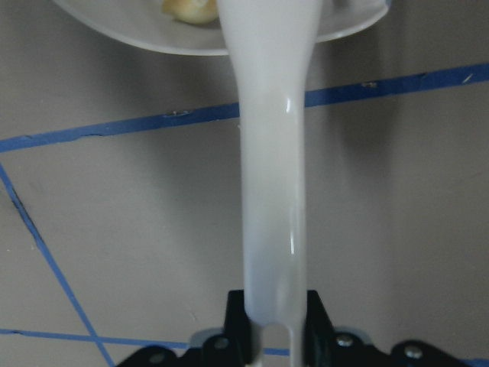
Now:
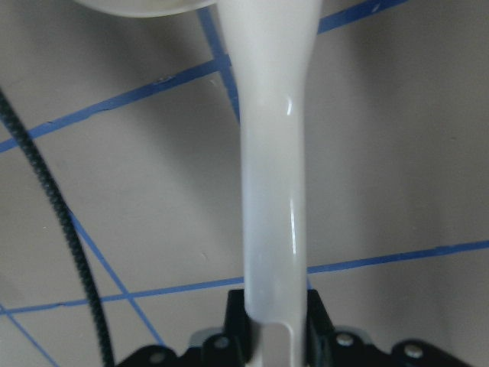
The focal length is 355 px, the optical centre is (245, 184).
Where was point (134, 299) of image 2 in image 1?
[104, 344]
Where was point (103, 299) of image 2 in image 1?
[67, 337]
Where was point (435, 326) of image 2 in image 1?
out of view
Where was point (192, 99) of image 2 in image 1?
[210, 141]
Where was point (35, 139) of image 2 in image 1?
[8, 152]
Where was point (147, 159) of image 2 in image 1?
[141, 199]
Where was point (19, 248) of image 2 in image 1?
out of view
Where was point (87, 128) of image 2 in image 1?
[73, 151]
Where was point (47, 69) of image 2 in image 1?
[33, 75]
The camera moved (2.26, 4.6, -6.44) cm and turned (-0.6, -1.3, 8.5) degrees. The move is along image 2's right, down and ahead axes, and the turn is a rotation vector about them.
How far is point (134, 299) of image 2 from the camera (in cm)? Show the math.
Same point in image 1: (104, 344)
Lens distortion: small
Corrected for the turn = (104, 344) rotated by (0.6, 1.3, -8.5) degrees = (138, 357)
Disparity in y = 357 - 299 = 58 px
Pixels from centre = 357 - 184 = 173 px
Depth = (focal length * move down - pixels from centre * move ahead) / disparity = (355 * 4.6 - 173 * (-6.44)) / 58 = (1633 - (-1114.12)) / 58 = 2747.12 / 58 = 47.4 cm
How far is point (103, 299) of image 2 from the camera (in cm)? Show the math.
Same point in image 1: (67, 337)
Lens distortion: small
Corrected for the turn = (67, 337) rotated by (0.6, 1.3, -8.5) degrees = (102, 355)
Disparity in y = 355 - 299 = 56 px
Pixels from centre = 355 - 184 = 171 px
Depth = (focal length * move down - pixels from centre * move ahead) / disparity = (355 * 4.6 - 171 * (-6.44)) / 56 = (1633 - (-1101.24)) / 56 = 2734.24 / 56 = 48.8 cm
